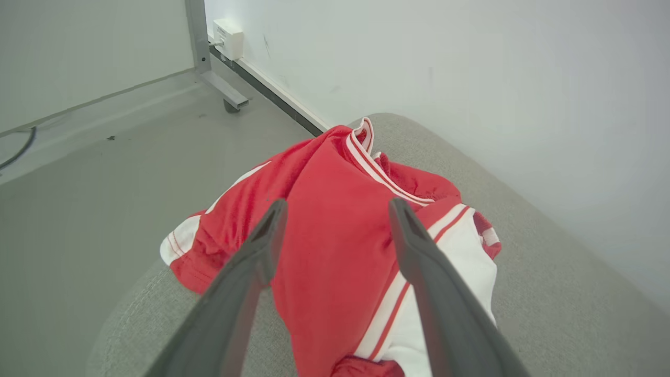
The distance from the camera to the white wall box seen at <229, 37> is 0.737 metres.
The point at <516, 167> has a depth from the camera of 0.521 metres.
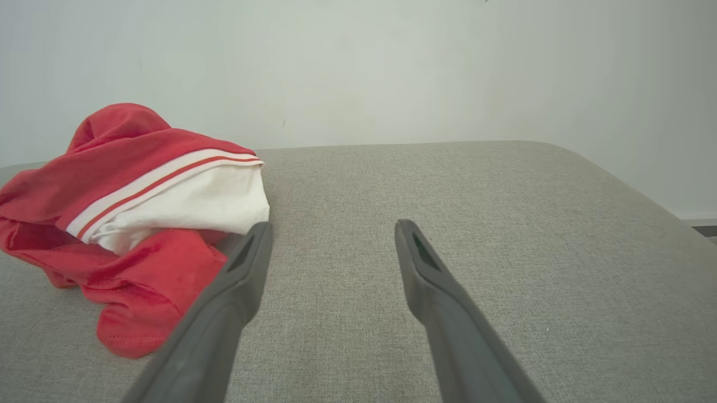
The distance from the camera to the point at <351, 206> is 0.319 metres.
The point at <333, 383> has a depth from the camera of 0.178 metres.
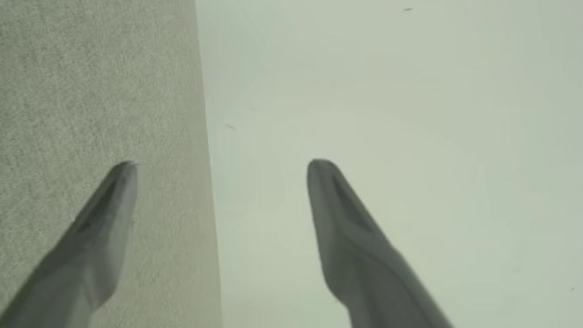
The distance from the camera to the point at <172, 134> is 0.342 metres.
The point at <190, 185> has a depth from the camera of 0.408 metres.
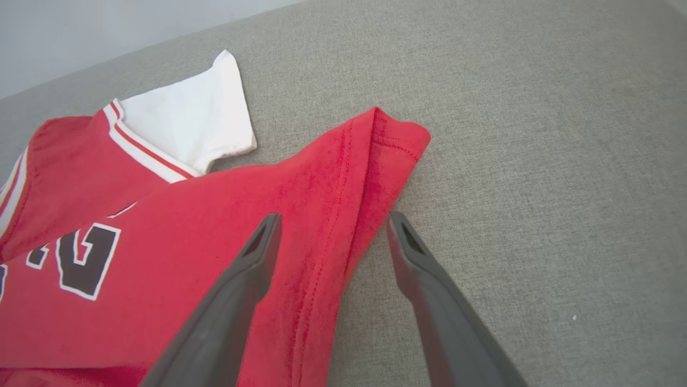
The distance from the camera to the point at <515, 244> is 0.145 metres.
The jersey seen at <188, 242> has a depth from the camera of 0.157 metres.
